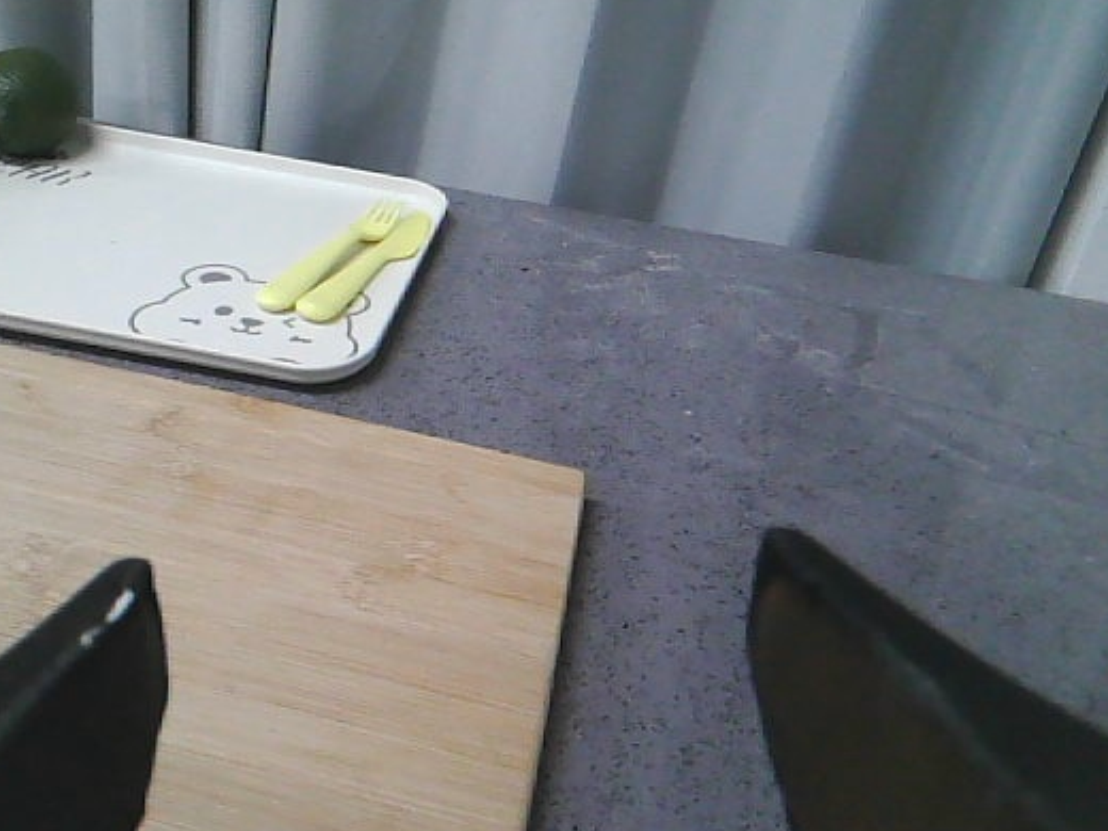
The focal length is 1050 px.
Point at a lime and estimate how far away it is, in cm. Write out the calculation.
Pixel: (22, 94)
Endpoints: (23, 47), (23, 156)
Apparent size = 156 − 47 = 109 px
True size ≈ 6.9 cm
Depth = focal length × true size / apparent size = 1050 × 6.9 / 109 = 66.5 cm
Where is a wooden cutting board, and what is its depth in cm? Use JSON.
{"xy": [363, 578], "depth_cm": 36.0}
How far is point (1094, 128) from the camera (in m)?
0.671
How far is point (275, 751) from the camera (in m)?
0.295
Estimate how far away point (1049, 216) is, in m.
0.700
